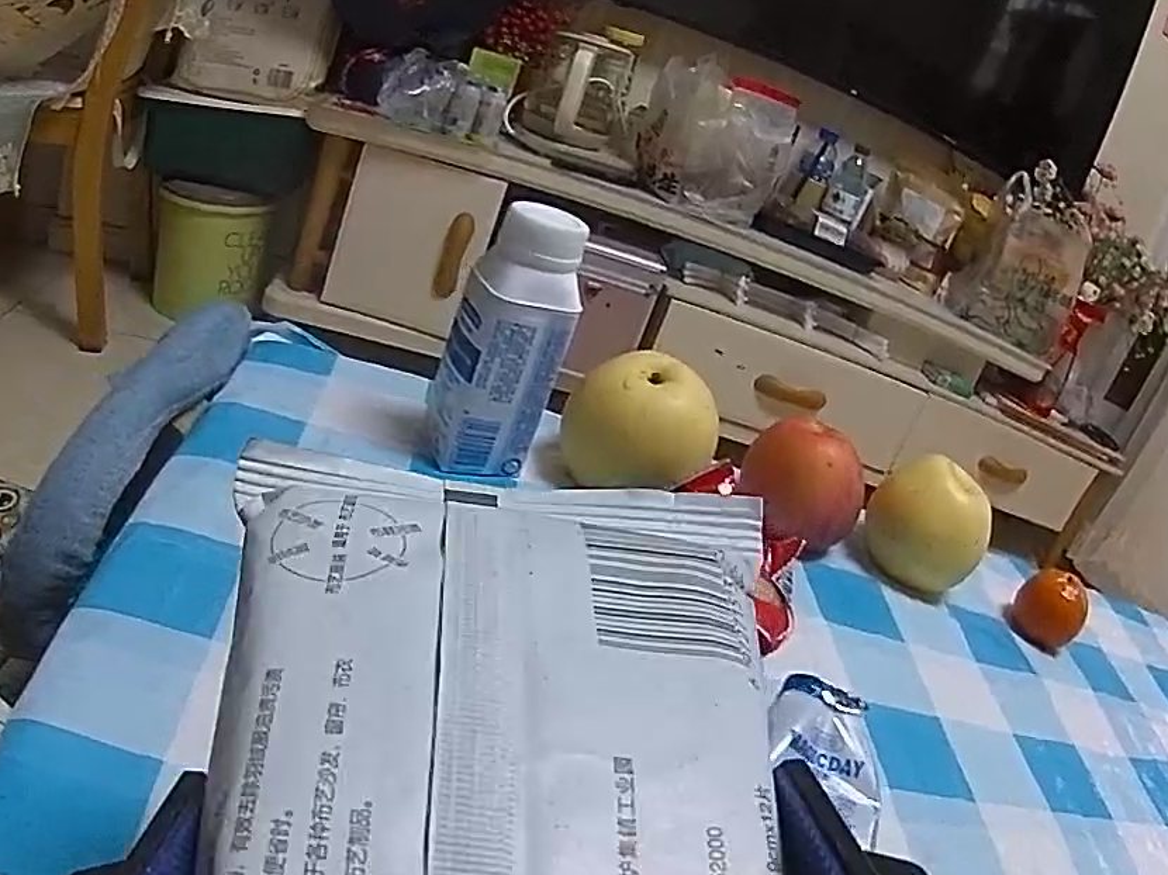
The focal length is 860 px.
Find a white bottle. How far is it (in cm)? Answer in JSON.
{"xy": [508, 342], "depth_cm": 39.1}
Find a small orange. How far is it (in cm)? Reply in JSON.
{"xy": [1050, 604], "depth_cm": 46.9}
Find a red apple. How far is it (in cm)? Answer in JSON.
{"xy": [807, 486], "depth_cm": 44.6}
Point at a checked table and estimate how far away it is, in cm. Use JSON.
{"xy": [1140, 763], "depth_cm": 40.7}
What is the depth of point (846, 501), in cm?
44.9
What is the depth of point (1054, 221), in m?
1.350
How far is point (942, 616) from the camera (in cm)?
47.0
